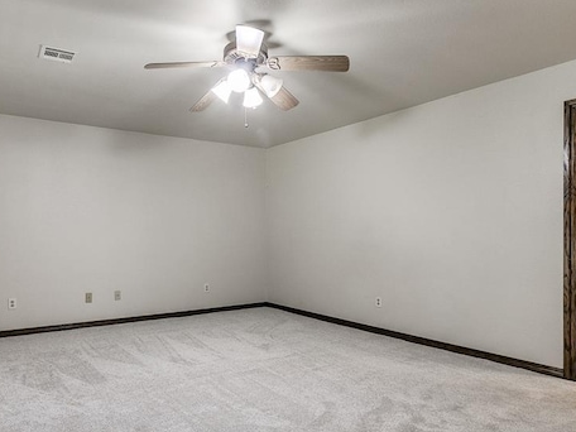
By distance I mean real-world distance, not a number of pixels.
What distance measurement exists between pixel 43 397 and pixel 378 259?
3.66 m

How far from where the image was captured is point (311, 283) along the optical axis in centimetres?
600

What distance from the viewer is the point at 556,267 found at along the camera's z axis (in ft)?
12.2

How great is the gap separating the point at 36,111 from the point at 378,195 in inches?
155

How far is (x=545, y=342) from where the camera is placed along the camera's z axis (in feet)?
12.3

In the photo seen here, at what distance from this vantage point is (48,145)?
16.1ft

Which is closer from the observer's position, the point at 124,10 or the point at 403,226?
the point at 124,10

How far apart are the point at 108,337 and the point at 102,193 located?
1.82 meters

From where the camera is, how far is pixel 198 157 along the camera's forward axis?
20.3 ft

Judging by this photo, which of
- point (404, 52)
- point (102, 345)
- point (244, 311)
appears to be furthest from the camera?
point (244, 311)

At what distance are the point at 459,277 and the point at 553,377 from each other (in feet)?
3.61

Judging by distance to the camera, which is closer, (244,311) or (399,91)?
(399,91)

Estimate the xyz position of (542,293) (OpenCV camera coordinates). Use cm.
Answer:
(207, 65, 378)

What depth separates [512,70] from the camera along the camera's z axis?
3824 millimetres

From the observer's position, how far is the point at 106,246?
5.29m

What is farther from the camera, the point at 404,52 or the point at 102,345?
the point at 102,345

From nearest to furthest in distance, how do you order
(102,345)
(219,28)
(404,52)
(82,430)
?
(82,430) → (219,28) → (404,52) → (102,345)

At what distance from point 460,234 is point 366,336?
1.46 m

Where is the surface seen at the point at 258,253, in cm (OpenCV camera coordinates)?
(-47, 58, 672)

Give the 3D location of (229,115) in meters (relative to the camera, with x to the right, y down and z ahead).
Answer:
(-0.67, -1.12, 4.91)

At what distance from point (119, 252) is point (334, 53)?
363 cm

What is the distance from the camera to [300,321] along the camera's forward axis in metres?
5.61

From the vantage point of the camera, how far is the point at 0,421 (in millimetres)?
2443
